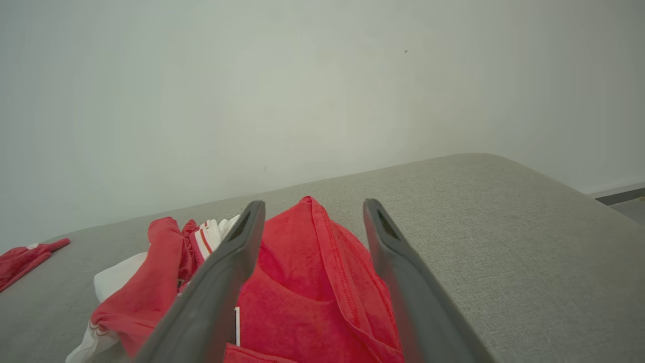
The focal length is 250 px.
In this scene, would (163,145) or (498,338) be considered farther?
(163,145)

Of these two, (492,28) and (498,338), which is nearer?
(498,338)

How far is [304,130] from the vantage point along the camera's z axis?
0.604m

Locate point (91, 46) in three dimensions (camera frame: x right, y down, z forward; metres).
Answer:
(-0.517, -0.341, 0.517)

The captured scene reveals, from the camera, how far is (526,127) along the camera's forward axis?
59.5 cm

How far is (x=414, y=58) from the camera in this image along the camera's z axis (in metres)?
0.537

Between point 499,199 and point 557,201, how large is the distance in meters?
0.064

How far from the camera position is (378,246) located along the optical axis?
0.295 ft

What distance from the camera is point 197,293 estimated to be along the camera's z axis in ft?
0.223

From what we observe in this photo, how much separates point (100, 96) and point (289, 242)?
0.647m

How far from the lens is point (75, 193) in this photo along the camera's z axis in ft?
2.173

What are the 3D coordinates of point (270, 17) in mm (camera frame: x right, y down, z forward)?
(-110, -380, 503)

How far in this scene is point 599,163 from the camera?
63.4cm

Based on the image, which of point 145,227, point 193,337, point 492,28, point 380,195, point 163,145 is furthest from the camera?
point 163,145

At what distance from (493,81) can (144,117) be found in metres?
0.826

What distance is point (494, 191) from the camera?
340 mm

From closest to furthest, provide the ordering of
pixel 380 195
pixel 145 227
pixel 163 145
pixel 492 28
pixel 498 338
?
pixel 498 338
pixel 380 195
pixel 145 227
pixel 492 28
pixel 163 145

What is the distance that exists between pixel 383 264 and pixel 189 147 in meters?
0.658

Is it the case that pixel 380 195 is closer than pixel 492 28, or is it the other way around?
pixel 380 195

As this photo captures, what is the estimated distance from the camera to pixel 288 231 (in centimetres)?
27.3

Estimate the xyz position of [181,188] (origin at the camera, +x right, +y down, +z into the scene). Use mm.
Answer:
(-386, -32, 662)

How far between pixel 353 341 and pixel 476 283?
0.404 feet

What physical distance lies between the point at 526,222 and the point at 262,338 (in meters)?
0.304
